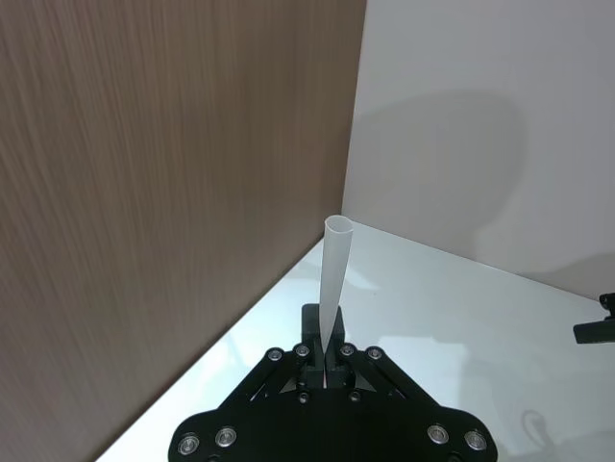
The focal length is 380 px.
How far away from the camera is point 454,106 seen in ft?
1.792

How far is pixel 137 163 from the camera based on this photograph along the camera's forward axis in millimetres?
277

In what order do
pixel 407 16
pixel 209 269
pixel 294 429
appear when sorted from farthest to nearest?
pixel 407 16 > pixel 209 269 > pixel 294 429

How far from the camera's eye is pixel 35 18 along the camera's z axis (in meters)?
0.192

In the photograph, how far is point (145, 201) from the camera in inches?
11.64

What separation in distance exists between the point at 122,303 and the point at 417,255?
483 millimetres

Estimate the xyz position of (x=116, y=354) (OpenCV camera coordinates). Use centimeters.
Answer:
(-16.4, 10.5, 32.3)

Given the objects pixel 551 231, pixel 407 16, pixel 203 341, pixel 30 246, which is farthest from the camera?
pixel 551 231

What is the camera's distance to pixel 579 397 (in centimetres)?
43.3

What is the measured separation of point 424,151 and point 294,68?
0.899ft

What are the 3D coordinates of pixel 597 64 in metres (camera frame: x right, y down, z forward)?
(0.348, -0.202, 0.449)

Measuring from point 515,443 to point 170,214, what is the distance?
404 mm

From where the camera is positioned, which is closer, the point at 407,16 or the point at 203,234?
the point at 203,234

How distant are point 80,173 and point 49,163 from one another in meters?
0.020

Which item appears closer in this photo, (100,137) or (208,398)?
(100,137)

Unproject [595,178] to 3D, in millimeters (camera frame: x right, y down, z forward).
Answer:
(391, -74, 507)

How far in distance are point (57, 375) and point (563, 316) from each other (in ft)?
2.042

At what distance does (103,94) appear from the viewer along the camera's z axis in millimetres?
236

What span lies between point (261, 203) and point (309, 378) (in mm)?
324

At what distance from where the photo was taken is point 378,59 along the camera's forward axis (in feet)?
1.850

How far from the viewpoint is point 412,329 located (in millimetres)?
503

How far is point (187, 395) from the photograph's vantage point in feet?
1.299

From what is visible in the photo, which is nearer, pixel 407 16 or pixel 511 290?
pixel 407 16
